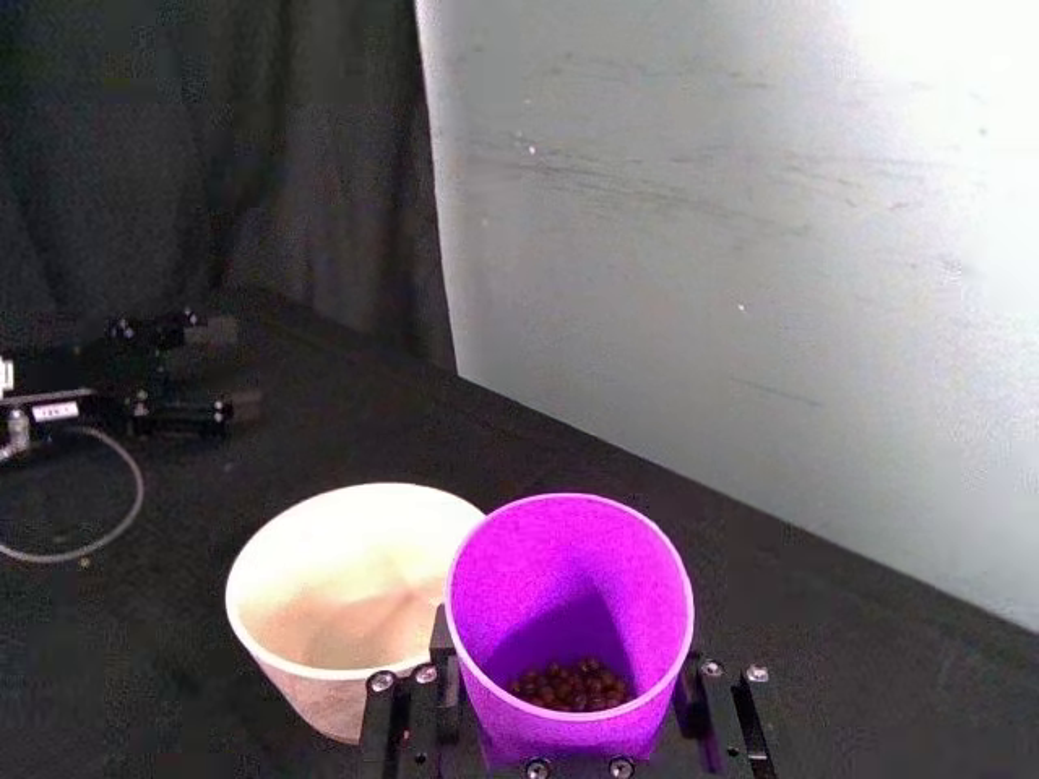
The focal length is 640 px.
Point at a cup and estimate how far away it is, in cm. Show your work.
Location: (333, 593)
Opposite edges: (270, 678), (435, 491)
Span in pixels = sqrt((435 - 270)^2 + (678 - 491)^2) = 249 px
True span ≈ 12.9 cm
Distance from the camera = focal length * true span / span in pixels = 640 * 12.9 / 249 = 33.2 cm
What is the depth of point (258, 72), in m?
0.81
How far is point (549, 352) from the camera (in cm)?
96.1
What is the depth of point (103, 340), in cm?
40.6
